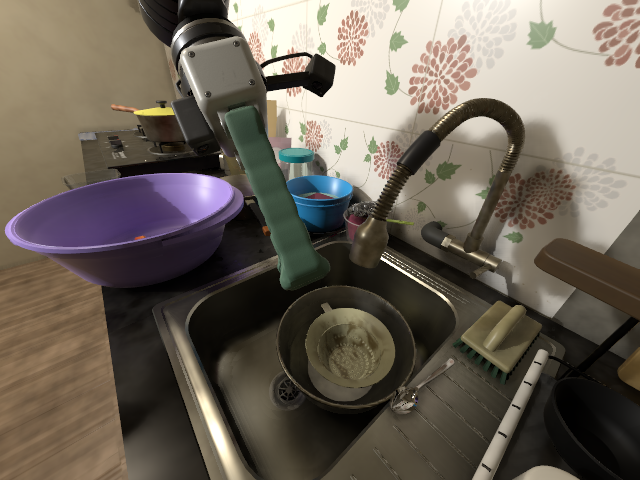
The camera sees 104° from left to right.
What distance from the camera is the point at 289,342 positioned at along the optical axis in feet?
1.78

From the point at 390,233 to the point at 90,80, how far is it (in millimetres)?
2117

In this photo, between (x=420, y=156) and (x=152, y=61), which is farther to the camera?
(x=152, y=61)

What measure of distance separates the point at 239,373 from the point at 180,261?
26.8 cm

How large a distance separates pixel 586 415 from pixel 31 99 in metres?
2.56

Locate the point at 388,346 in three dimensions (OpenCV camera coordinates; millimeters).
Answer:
(142, 221, 518)

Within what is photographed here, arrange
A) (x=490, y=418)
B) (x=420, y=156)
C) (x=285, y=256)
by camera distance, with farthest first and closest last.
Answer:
(x=490, y=418) → (x=420, y=156) → (x=285, y=256)

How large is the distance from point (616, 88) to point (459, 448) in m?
0.50

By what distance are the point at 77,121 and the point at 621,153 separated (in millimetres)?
2456

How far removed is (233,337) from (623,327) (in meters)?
0.63

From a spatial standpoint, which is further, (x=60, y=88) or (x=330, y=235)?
(x=60, y=88)

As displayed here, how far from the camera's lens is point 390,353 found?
1.649 feet

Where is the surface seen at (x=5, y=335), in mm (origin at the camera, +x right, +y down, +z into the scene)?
(-1630, 495, 1293)

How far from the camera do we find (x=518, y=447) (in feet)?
0.97

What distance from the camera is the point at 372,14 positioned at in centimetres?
54.7

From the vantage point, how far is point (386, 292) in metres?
0.63

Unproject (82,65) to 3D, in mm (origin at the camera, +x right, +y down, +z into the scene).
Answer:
(-1459, -1072, 1532)

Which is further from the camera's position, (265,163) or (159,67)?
(159,67)

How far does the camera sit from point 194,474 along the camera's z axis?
0.27 meters

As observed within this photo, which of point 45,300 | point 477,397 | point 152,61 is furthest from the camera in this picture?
point 152,61

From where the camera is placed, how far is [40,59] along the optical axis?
142.4cm

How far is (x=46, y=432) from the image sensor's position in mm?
959

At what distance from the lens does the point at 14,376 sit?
1126mm
